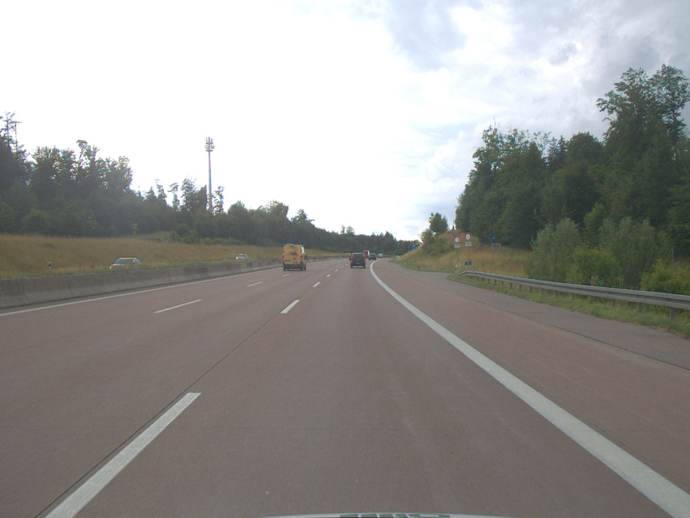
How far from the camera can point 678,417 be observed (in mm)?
6821

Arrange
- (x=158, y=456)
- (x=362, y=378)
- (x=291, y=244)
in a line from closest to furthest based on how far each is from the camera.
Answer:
(x=158, y=456)
(x=362, y=378)
(x=291, y=244)

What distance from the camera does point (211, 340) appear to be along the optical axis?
13.0m

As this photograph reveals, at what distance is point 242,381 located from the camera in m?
8.67

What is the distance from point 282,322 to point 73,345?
5403mm

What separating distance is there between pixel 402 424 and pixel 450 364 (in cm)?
393

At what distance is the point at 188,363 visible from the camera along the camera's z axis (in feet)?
33.5

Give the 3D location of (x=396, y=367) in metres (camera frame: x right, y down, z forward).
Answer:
(0.74, 1.48, 9.90)

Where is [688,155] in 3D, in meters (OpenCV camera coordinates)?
(31.96, -9.12, 64.05)

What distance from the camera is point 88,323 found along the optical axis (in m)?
16.1

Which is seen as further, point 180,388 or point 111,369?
point 111,369

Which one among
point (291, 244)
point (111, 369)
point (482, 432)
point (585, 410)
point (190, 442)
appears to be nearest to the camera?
point (190, 442)

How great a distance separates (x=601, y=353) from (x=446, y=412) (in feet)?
18.4

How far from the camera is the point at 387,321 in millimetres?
17070

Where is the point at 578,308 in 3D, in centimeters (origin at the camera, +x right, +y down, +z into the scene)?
(729, 148, 2163)

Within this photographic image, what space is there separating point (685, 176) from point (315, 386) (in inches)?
2371

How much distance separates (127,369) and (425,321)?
9.22m

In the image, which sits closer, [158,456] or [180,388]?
[158,456]

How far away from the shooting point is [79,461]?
17.5 ft

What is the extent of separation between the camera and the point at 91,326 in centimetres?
1555

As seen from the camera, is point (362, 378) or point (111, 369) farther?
point (111, 369)

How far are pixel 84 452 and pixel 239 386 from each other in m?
2.93

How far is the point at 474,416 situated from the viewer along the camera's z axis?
686 cm
